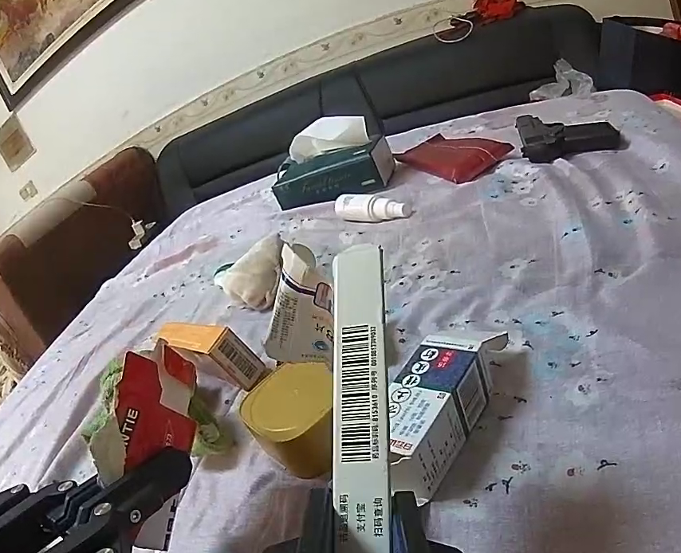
Q1. Which is more close to camera, the long white medicine box at x=361, y=401 or the yellow tub at x=288, y=417?
A1. long white medicine box

Q2. Tell me which of the small blue-and-white box at x=443, y=409 and the point at x=478, y=540 sits nearer to the lens.
A2. point at x=478, y=540

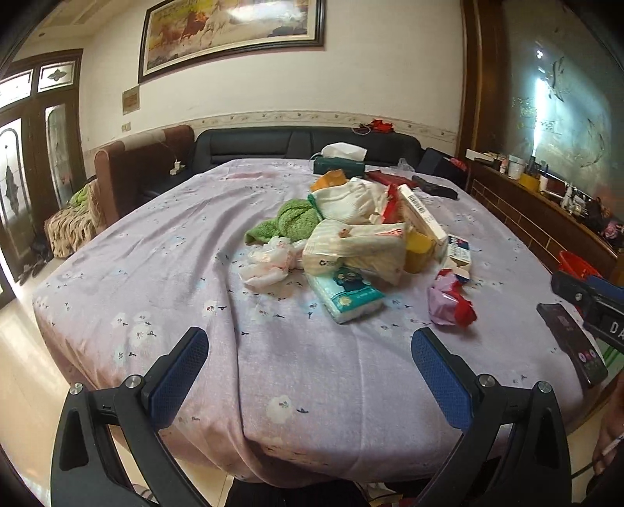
Q3. Which is more close to camera, the plastic bag at x=269, y=259 or the point at x=199, y=421?
A3. point at x=199, y=421

Q4. Tell me which of the point at x=171, y=330 and the green towel at x=292, y=224 sits nearer to the lens.
A4. point at x=171, y=330

